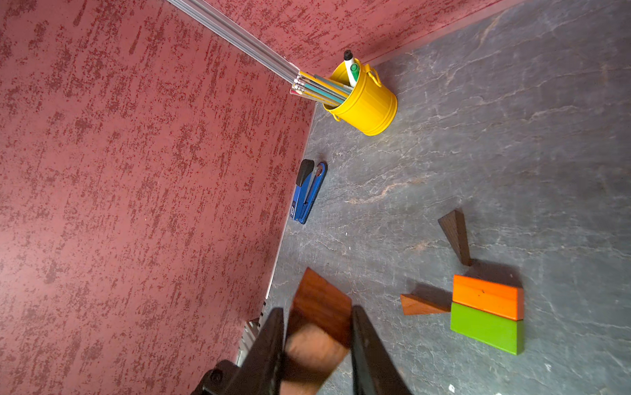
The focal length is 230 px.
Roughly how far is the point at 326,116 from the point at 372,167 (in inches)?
9.63

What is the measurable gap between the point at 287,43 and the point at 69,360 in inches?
33.05

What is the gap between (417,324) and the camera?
33.2 cm

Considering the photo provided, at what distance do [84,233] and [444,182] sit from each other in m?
0.70

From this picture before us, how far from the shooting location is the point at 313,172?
56.4cm

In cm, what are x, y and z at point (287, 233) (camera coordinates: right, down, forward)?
(-8.0, 9.4, 64.8)

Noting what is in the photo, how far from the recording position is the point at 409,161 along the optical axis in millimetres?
400

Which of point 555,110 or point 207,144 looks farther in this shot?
point 207,144

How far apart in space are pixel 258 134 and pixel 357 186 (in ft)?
1.17

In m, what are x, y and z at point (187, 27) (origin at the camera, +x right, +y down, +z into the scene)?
(-0.311, -0.383, 0.540)

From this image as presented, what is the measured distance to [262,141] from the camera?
683 millimetres

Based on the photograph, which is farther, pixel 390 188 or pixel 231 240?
pixel 231 240

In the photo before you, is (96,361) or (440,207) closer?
(440,207)

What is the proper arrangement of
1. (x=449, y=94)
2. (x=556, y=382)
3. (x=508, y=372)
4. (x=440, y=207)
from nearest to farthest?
(x=556, y=382) < (x=508, y=372) < (x=440, y=207) < (x=449, y=94)

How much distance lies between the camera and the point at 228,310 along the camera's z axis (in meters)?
0.68

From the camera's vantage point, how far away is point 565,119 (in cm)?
25.8

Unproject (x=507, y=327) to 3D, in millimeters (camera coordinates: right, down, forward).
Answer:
(196, 124, 236)

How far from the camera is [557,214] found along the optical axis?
9.75 inches

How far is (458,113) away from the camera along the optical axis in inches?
13.91

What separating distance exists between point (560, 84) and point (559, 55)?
0.04 m

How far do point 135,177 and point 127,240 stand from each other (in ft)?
0.45

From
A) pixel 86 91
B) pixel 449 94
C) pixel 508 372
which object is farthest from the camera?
pixel 86 91

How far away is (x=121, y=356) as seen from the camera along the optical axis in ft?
1.76
